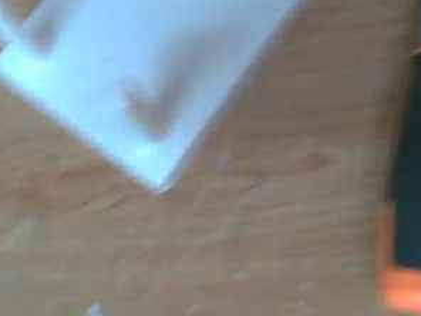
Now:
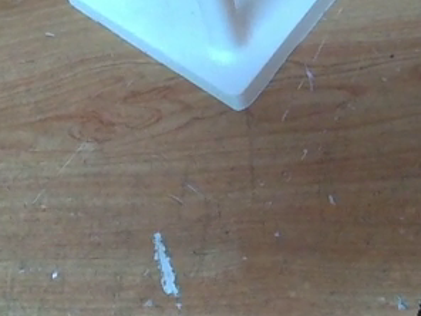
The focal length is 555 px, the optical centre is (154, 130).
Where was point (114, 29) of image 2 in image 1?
[48, 110]
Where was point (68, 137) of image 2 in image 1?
[10, 214]
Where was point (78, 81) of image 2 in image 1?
[17, 160]
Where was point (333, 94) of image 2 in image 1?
[243, 178]
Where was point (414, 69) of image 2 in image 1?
[312, 155]
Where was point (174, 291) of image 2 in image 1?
out of view
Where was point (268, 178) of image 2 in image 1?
[187, 257]
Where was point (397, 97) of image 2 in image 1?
[297, 182]
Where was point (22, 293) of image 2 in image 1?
out of view
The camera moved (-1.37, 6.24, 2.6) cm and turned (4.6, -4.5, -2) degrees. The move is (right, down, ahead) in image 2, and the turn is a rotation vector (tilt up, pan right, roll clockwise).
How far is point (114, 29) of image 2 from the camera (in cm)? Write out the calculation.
Same point in image 1: (48, 110)
Lens distortion: small
Corrected for the turn = (48, 110) rotated by (-4.6, 4.5, 2) degrees = (93, 152)
Disparity in y = 152 - 29 = 123 px
Pixels from centre = 152 - 130 = 22 px
Depth = (focal length · move down - pixels from centre · move ahead) / disparity = (555 · 6.24 - 22 · 2.6) / 123 = (3463.2 - 57.2) / 123 = 3406 / 123 = 27.7 cm
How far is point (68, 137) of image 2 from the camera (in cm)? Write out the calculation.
Same point in image 1: (10, 214)
Lens distortion: small
Corrected for the turn = (10, 214) rotated by (-4.6, 4.5, 2) degrees = (50, 254)
Disparity in y = 254 - 137 = 117 px
Pixels from centre = 254 - 130 = 124 px
Depth = (focal length · move down - pixels from centre · move ahead) / disparity = (555 · 6.24 - 124 · 2.6) / 117 = (3463.2 - 322.4) / 117 = 3140.8 / 117 = 26.8 cm
